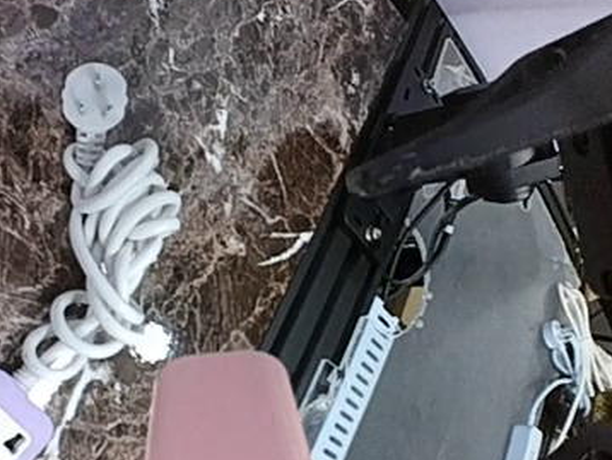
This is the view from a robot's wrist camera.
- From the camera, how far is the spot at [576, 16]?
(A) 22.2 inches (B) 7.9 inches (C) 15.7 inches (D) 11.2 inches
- (A) 22.2 inches
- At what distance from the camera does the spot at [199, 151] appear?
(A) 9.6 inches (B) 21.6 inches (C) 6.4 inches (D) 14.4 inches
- (D) 14.4 inches
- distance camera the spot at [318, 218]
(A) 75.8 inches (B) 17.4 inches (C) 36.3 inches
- (B) 17.4 inches
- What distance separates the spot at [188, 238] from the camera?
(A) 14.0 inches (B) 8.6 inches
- (A) 14.0 inches
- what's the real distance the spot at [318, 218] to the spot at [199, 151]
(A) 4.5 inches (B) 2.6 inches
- (A) 4.5 inches
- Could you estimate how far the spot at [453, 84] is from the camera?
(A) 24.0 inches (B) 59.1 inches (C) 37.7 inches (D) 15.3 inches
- (A) 24.0 inches
